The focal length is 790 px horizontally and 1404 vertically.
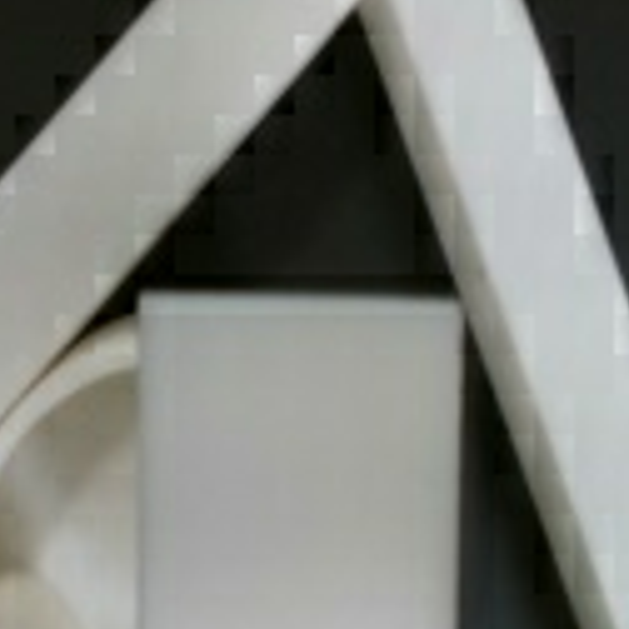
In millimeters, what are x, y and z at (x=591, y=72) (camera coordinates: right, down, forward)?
(60, -29, 174)

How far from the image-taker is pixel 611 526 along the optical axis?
148mm

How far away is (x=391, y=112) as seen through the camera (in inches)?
6.70

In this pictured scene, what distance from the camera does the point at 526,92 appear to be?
14.2cm

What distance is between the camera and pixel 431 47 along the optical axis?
140 millimetres

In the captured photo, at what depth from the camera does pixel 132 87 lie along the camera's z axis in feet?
0.443

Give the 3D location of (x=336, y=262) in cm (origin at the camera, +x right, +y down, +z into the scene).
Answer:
(0.5, -0.6, 17.1)

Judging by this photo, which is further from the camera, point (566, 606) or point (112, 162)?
point (566, 606)

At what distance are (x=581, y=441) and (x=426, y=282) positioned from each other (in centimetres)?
3.9

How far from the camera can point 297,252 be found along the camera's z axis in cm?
17.0

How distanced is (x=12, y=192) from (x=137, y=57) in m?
0.025

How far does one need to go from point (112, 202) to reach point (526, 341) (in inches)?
2.96

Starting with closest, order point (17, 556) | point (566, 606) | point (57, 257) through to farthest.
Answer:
point (57, 257), point (17, 556), point (566, 606)

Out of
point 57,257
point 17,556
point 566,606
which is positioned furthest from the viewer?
point 566,606

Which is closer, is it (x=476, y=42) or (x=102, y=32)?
(x=476, y=42)

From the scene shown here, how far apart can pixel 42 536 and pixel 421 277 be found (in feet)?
0.281

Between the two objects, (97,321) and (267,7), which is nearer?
(267,7)

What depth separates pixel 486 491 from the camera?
0.176 metres

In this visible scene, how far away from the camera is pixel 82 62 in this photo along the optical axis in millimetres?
164

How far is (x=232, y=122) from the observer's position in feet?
0.450

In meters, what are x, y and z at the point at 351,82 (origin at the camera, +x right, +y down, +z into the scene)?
(0.008, -0.028, 0.169)

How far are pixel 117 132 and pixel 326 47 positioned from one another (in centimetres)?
5.2
